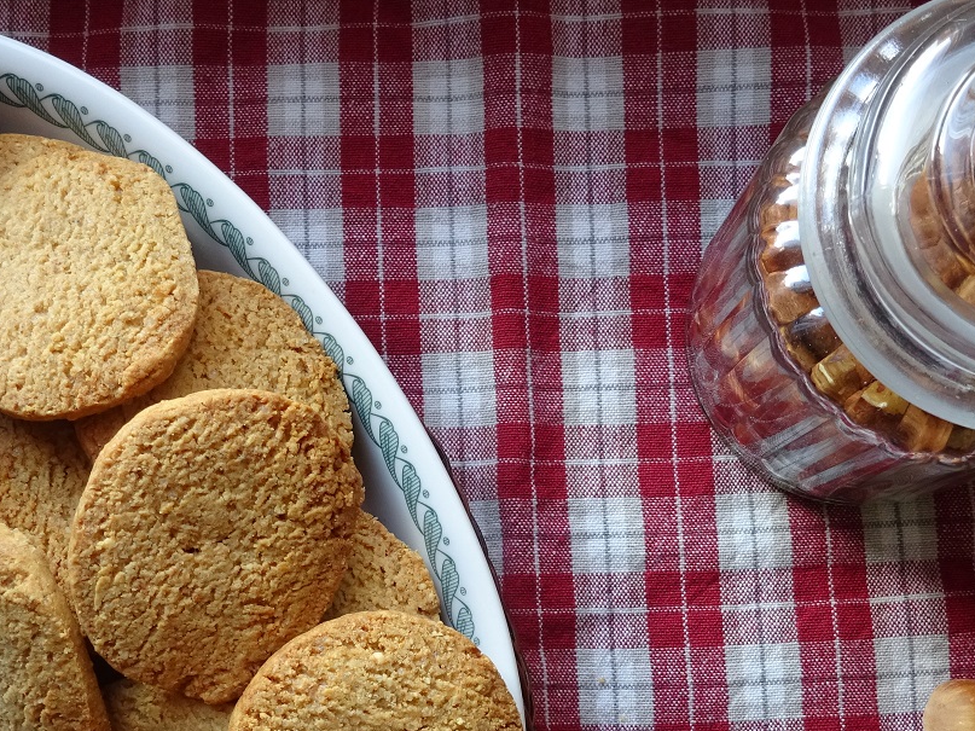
Query: i need the depth for the cookie at (x=212, y=538)
Answer in centimeters. Return JSON.
Result: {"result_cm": 34}
Query: Does the cookie at (x=212, y=538) fit in 2 centimeters of space side to side? Return JSON.
Result: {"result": false}
